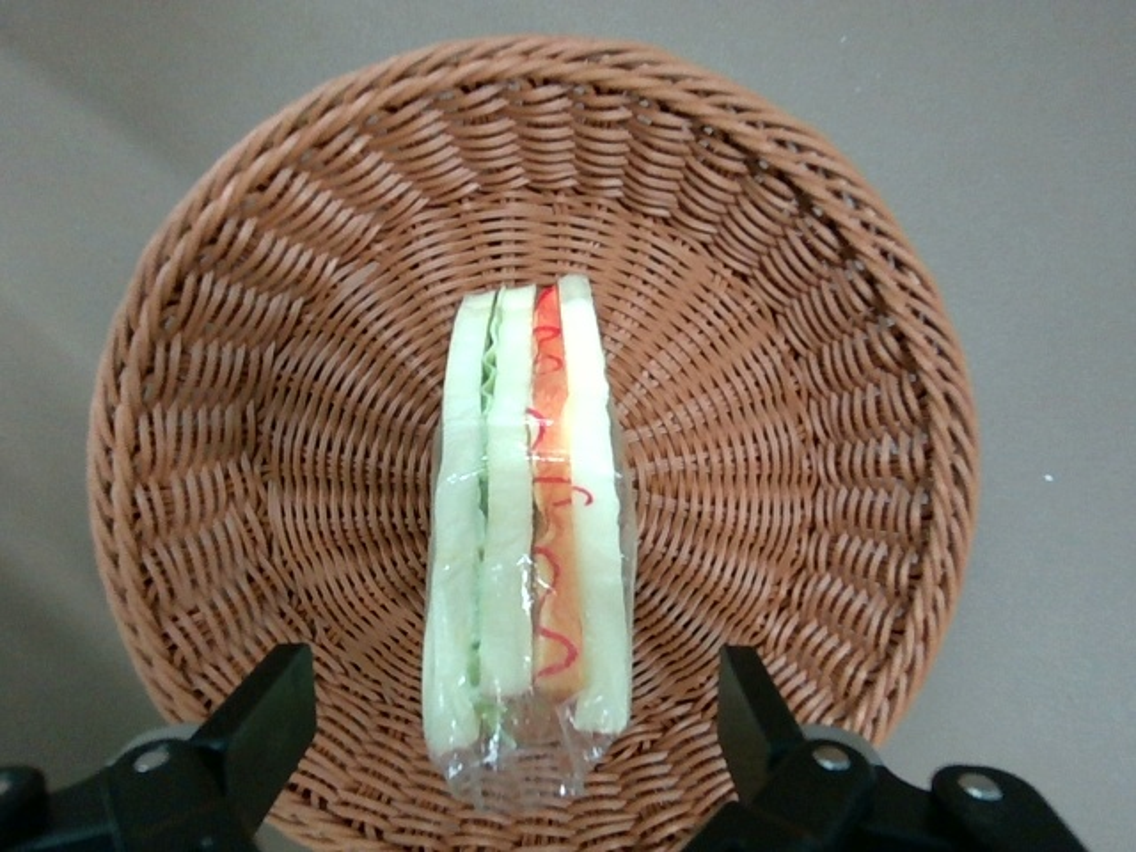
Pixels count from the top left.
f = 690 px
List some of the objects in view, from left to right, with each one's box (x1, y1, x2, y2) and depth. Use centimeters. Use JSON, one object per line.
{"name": "brown wicker basket", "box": [89, 37, 976, 850], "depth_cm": 26.5}
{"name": "wrapped sandwich", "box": [422, 275, 635, 808], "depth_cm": 16.2}

